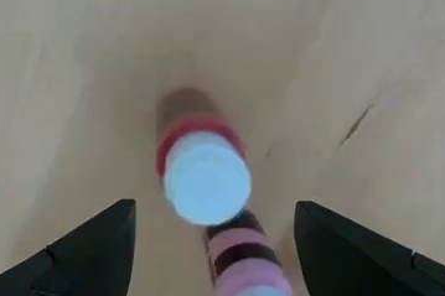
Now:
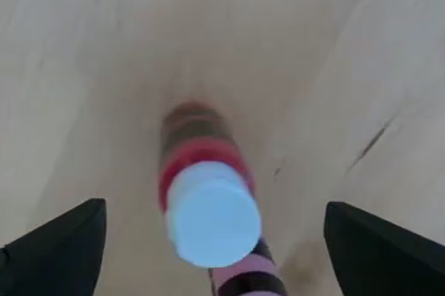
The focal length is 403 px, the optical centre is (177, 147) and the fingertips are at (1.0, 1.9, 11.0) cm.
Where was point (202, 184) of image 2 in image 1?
[198, 148]
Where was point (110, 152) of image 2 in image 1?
[109, 138]
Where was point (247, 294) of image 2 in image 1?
[241, 260]
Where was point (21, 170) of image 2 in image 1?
[23, 158]
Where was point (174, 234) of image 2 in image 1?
[171, 195]
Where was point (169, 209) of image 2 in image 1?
[167, 174]
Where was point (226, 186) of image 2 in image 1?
[219, 151]
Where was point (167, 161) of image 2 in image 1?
[164, 133]
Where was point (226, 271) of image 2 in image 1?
[221, 241]
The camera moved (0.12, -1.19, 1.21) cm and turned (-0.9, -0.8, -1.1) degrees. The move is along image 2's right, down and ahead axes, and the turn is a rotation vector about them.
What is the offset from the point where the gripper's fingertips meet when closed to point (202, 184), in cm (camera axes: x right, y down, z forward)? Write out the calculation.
In image 1: (198, 148)
Lens distortion: small
Without the rotation = (198, 148) rotated by (0.9, 0.8, 1.1) degrees = (204, 142)
Parallax in y = 142 − 184 = -42 px
Pixels from centre = 142 − 147 = -5 px
Depth = (focal length × move down − pixels from centre × move ahead) ÷ parallax = (403 × (-1.19) − (-5) × 1.21) ÷ (-42) = (-479.57 − (-6.05)) ÷ (-42) = -473.52 ÷ (-42) = 11.3 cm
Right of the camera = (x − centre x) × depth ÷ focal length = (202 − 177) × 11.3 ÷ 403 = 0.7 cm
Down from the camera = (y − centre y) × depth ÷ focal length = (184 − 147) × 11.3 ÷ 403 = 1.0 cm
Offset = (right, down, depth) − fingertips = (0.7, 1.0, 11.3) − (1.0, 1.9, 11.0) = (-0.3, -0.9, 0.3) cm
Is that point where the fingertips would close? maybe
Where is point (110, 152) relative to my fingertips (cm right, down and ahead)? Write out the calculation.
In image 1: (109, 138)
Lens distortion: small
Without the rotation = (109, 138) rotated by (0.9, 0.8, 1.1) degrees = (115, 130)
Parallax in y = 130 − 152 = -22 px
Pixels from centre = 130 − 147 = -17 px
Depth = (focal length × move down − pixels from centre × move ahead) ÷ parallax = (403 × (-1.19) − (-17) × 1.21) ÷ (-22) = (-479.57 − (-20.57)) ÷ (-22) = -459 ÷ (-22) = 20.9 cm
Right of the camera = (x − centre x) × depth ÷ focal length = (110 − 177) × 20.9 ÷ 403 = -3.5 cm
Down from the camera = (y − centre y) × depth ÷ focal length = (152 − 147) × 20.9 ÷ 403 = 0.3 cm
Offset = (right, down, depth) − fingertips = (-3.5, 0.3, 20.9) − (1.0, 1.9, 11.0) = (-4.5, -1.6, 9.9) cm
Is that point where the fingertips would close? no
